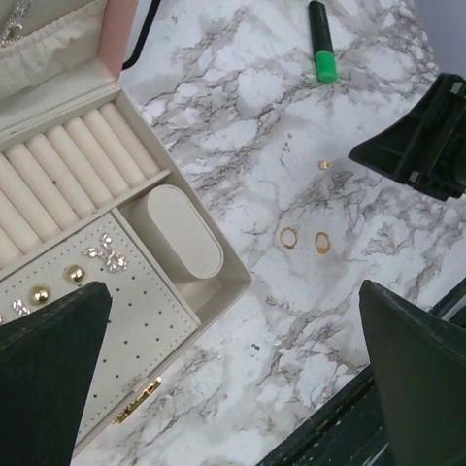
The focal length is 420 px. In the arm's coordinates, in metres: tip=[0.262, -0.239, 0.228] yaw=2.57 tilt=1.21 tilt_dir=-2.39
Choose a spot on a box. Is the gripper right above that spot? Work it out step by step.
Box: at (165, 311)
Spot straight below the gripper: (91, 322)
Gap right in the picture ≈ 0.029 m
Gap up in the picture ≈ 0.005 m
Picture right, in the arm's axes = (cos(yaw), sin(yaw)) = (cos(2.57), sin(2.57)) = (-0.841, 0.541)
Picture up, in the arm's axes = (-sin(yaw), cos(yaw)) = (-0.541, -0.841)
Move = gap right * picture right + gap up * picture up = 0.029 * (-0.841, 0.541) + 0.005 * (-0.541, -0.841) = (-0.027, 0.011) m
Target = tip + move = (0.262, -0.239) + (-0.027, 0.011) = (0.235, -0.228) m
Distance to move = sqrt((-0.027)^2 + 0.011^2) = 0.029 m
Lined up (within 0.02 m)? 0.029 >= 0.02, so no
